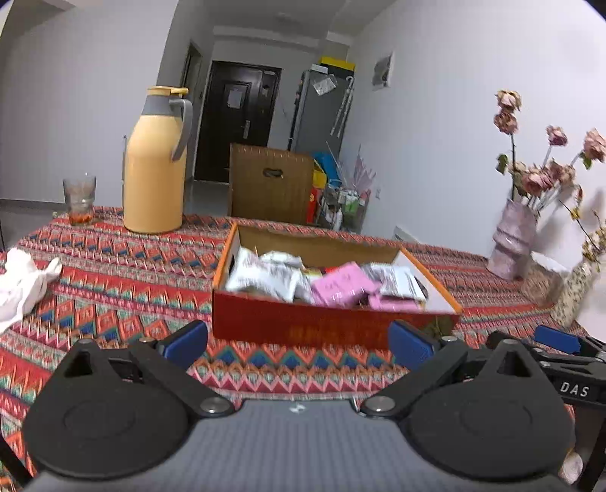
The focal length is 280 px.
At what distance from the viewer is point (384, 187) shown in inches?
75.27

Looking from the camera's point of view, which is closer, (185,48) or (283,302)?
(283,302)

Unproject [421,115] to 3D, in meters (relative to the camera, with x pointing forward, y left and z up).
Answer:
(1.454, -0.744, 0.831)

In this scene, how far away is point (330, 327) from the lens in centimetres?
31.4

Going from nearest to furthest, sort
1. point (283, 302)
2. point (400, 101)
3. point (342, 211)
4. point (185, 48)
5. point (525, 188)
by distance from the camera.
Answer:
point (283, 302), point (525, 188), point (400, 101), point (342, 211), point (185, 48)

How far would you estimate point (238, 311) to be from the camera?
29.4cm

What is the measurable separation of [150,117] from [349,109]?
2.812m

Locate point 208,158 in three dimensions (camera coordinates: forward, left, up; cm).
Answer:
(444.3, 153.3, 160.2)

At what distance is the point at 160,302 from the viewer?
1.137 ft

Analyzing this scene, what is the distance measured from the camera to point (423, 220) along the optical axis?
4.660 feet

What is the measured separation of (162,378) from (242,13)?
444.8 centimetres

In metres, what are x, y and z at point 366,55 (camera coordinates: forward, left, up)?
(2.377, -0.704, 2.061)

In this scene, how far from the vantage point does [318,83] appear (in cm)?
266.8

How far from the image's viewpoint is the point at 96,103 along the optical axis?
6.419 feet

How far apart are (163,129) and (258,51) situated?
451.1cm

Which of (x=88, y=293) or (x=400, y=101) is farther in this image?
(x=400, y=101)

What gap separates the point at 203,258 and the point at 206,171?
449.6cm

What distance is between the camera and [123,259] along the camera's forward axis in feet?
1.381

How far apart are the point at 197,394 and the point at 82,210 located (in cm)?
63.9

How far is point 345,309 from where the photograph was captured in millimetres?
303

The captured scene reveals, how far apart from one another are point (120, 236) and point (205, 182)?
433.2cm

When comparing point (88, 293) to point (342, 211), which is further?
point (342, 211)

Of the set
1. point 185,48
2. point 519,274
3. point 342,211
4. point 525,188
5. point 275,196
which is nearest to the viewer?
point 525,188
